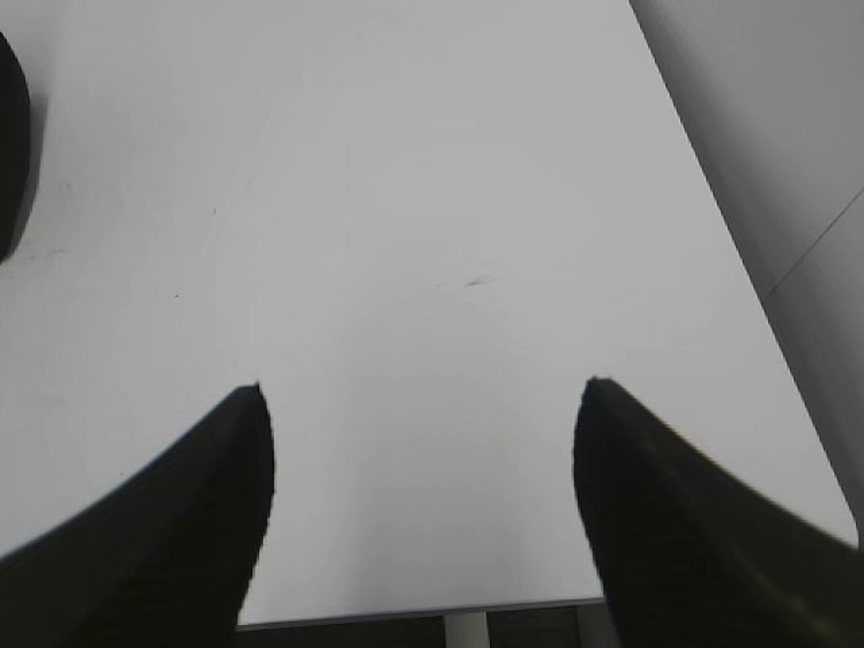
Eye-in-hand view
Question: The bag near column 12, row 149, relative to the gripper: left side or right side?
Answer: For the bag near column 12, row 149, it's left.

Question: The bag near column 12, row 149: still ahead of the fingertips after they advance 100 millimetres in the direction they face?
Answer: yes

